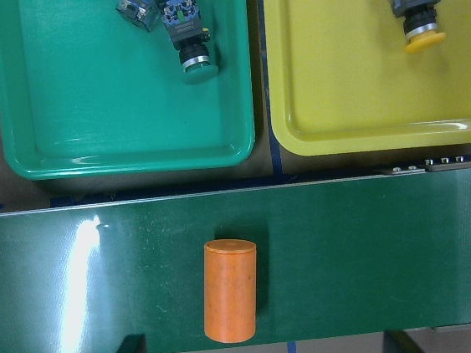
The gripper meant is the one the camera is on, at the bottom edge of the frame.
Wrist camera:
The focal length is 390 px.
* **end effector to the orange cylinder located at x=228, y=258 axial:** 0.171m
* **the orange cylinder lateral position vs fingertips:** left 0.017m
